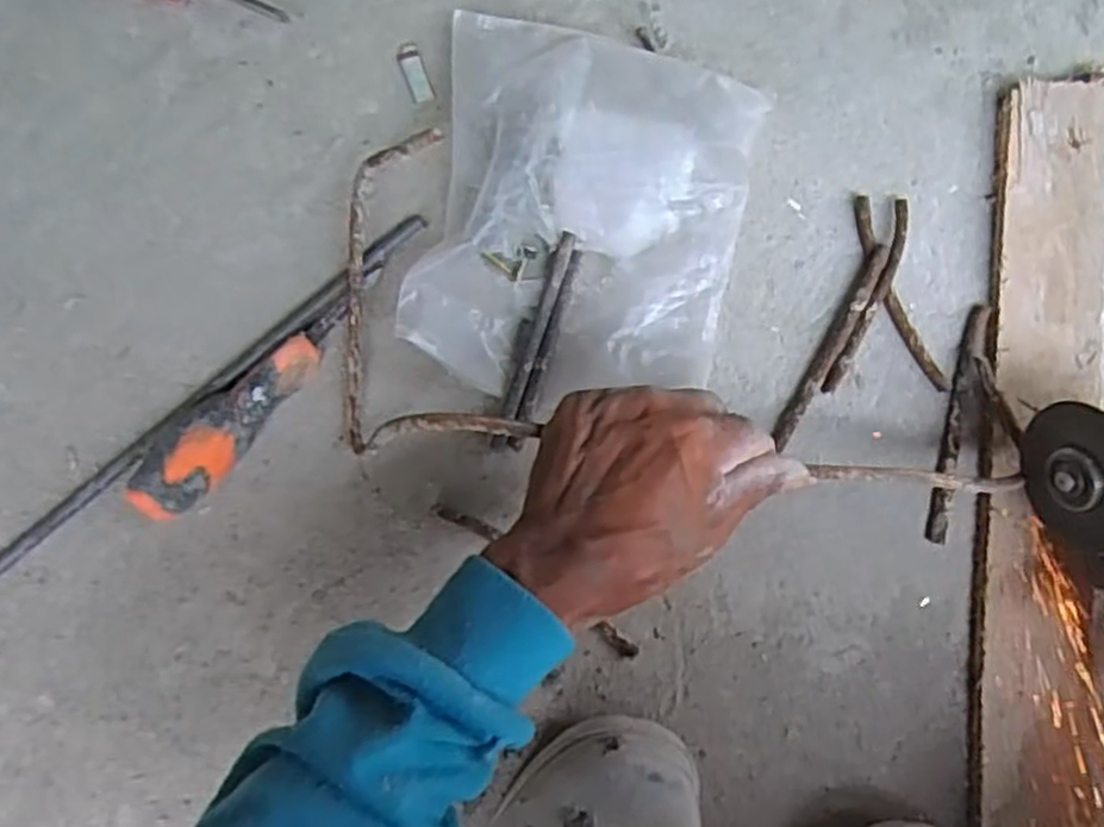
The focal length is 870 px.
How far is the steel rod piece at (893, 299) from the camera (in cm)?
48.1
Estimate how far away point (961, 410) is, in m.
0.471
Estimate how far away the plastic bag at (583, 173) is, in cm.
46.0
